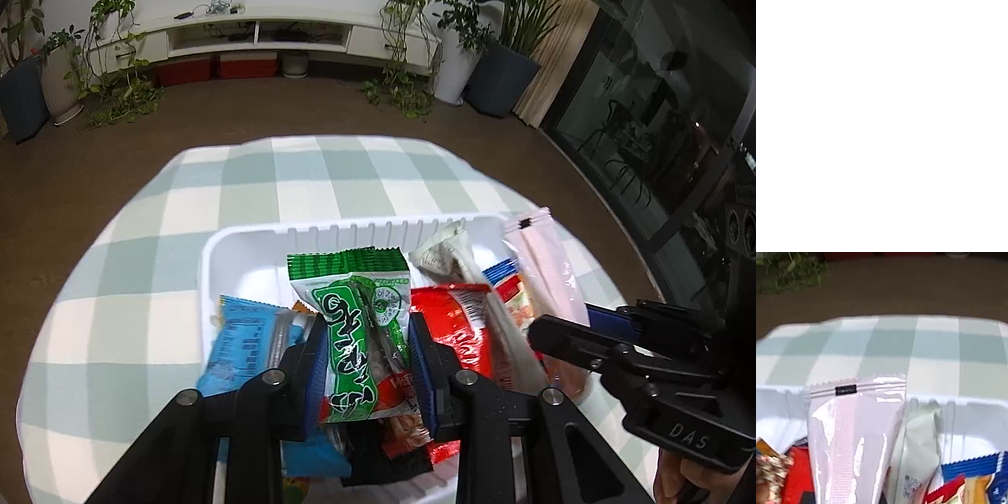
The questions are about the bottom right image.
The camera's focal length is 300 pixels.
Looking through the camera, the long pale-pink plastic sachet at pixel [856, 478] is about 10 cm away.
From the look of it, the spot at pixel [920, 429] is 20 cm from the camera.
In camera coordinates, the spot at pixel [858, 459] has a depth of 11 cm.
From the lens, the spot at pixel [791, 273] is about 166 cm away.
In the real scene, the spot at pixel [888, 290] and the long pale-pink plastic sachet at pixel [856, 478] are separated by 141 cm, point to point.
Seen from the camera, of the spot at pixel [827, 388] and the spot at pixel [888, 290] the further one is the spot at pixel [888, 290].
